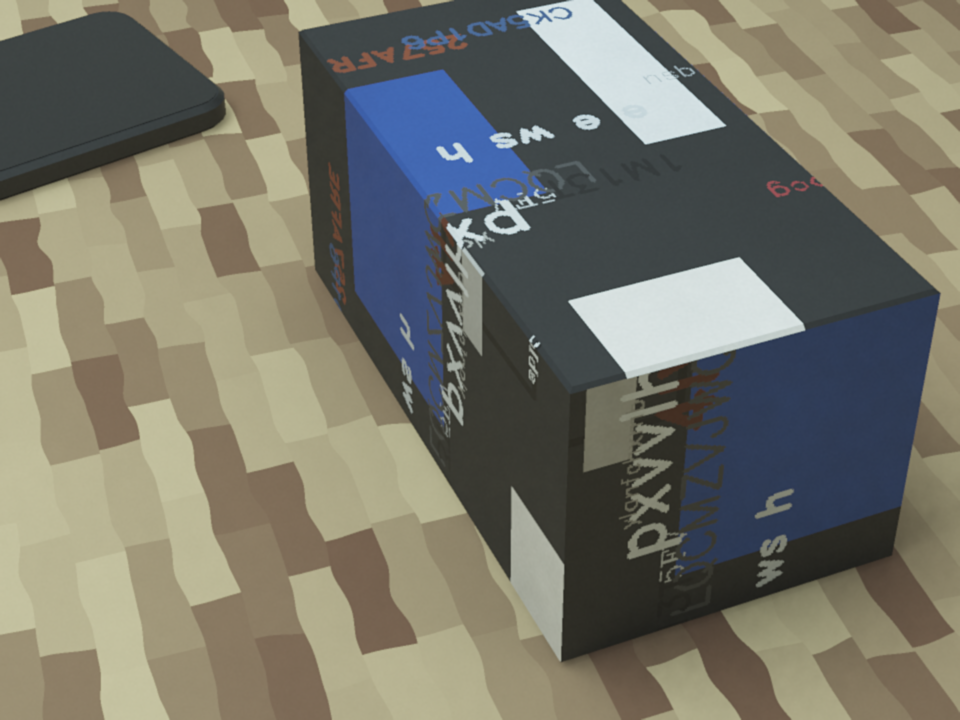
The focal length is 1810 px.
Using depth, how far is the point at <954, 449> from the box located at <611, 310>? -> 10.9cm
camera-to-point at <453, 81> minus camera-to-box located at <611, 310>? -> Looks like 6.5cm.
Distance between the point at <503, 474> and the point at <107, 41> please -> Around 23.7cm, point to point.
depth of the point at <107, 41> -> Somewhere near 51.6cm.
Please report the distance between the lens and the point at <403, 421>. -> 39.3cm or so.
how far away is the point at <403, 528> from the point at <403, 421> -> Estimated: 3.4cm.
